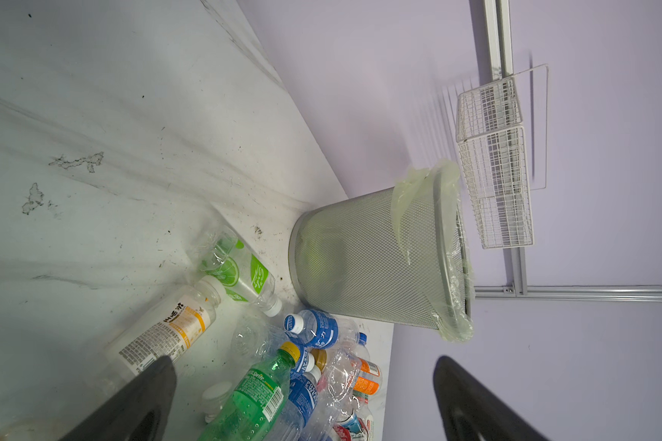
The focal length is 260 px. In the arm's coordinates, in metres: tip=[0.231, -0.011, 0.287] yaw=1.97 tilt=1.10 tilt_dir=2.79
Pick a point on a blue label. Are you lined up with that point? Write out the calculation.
Blue label: pixel (327, 327)
Going straight down, the gripper lands at: (79, 324)
Error right in the picture ~ 0.354 m
Error up in the picture ~ -0.033 m
Picture right, in the arm's axes = (cos(yaw), sin(yaw)) = (cos(1.97), sin(1.97)) = (-0.389, 0.921)
Picture up, in the arm's axes = (-sin(yaw), cos(yaw)) = (-0.921, -0.389)
Move = error right * picture right + error up * picture up = 0.354 * (-0.389, 0.921) + (-0.033) * (-0.921, -0.389) = (-0.107, 0.339) m
Target = tip + move = (0.231, -0.011) + (-0.107, 0.339) = (0.124, 0.328) m
Length of the move = sqrt((-0.107)**2 + 0.339**2) = 0.355 m
Lined up (within 0.02 m)? 0.355 >= 0.02, so no
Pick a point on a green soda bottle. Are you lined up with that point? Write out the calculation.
Green soda bottle: pixel (235, 432)
Going straight down, the gripper lands at: (79, 324)
Error right in the picture ~ 0.132 m
Error up in the picture ~ -0.112 m
Picture right, in the arm's axes = (cos(yaw), sin(yaw)) = (cos(1.97), sin(1.97)) = (-0.389, 0.921)
Picture up, in the arm's axes = (-sin(yaw), cos(yaw)) = (-0.921, -0.389)
Move = error right * picture right + error up * picture up = 0.132 * (-0.389, 0.921) + (-0.112) * (-0.921, -0.389) = (0.052, 0.165) m
Target = tip + move = (0.231, -0.011) + (0.052, 0.165) = (0.283, 0.154) m
Length of the move = sqrt(0.052**2 + 0.165**2) = 0.173 m
Lined up (within 0.02 m)? 0.173 >= 0.02, so no
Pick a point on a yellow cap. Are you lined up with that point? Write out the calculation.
Yellow cap: pixel (287, 346)
Going straight down, the gripper lands at: (79, 324)
Error right in the picture ~ 0.218 m
Error up in the picture ~ -0.043 m
Picture right, in the arm's axes = (cos(yaw), sin(yaw)) = (cos(1.97), sin(1.97)) = (-0.389, 0.921)
Picture up, in the arm's axes = (-sin(yaw), cos(yaw)) = (-0.921, -0.389)
Move = error right * picture right + error up * picture up = 0.218 * (-0.389, 0.921) + (-0.043) * (-0.921, -0.389) = (-0.045, 0.218) m
Target = tip + move = (0.231, -0.011) + (-0.045, 0.218) = (0.186, 0.207) m
Length of the move = sqrt((-0.045)**2 + 0.218**2) = 0.223 m
Lined up (within 0.02 m)? 0.223 >= 0.02, so no
